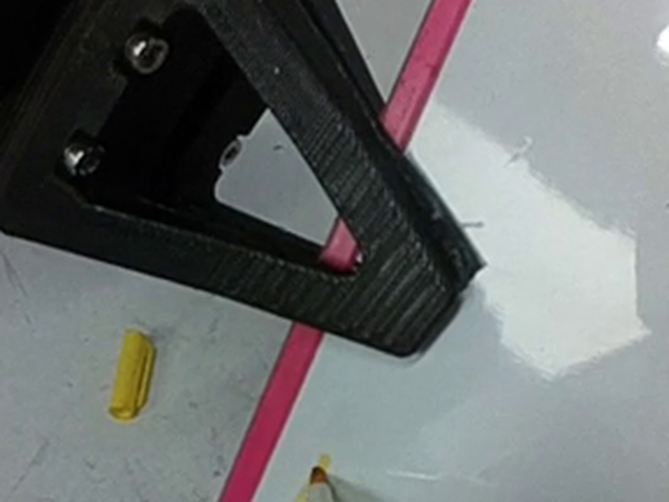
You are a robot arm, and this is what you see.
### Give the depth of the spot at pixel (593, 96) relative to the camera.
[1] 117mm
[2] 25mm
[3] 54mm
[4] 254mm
1

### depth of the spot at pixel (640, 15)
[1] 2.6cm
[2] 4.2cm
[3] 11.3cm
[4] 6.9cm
3

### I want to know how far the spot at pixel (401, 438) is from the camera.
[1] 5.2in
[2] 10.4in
1

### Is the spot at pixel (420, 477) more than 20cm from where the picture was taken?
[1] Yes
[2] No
2

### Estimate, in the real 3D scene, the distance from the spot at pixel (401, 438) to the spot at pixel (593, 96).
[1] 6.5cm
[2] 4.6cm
1

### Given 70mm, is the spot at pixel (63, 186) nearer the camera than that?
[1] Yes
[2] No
2

